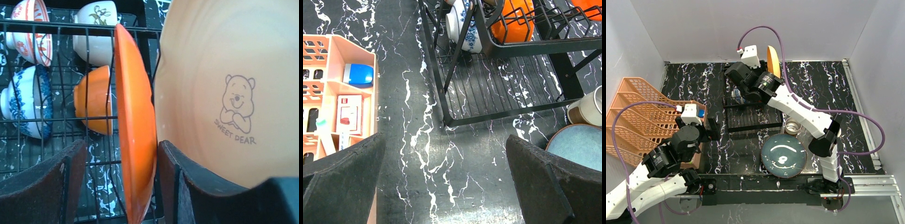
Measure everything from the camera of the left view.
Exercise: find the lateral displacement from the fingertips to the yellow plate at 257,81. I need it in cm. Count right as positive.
8.2
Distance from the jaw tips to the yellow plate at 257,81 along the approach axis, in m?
0.023
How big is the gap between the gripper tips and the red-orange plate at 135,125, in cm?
2.6
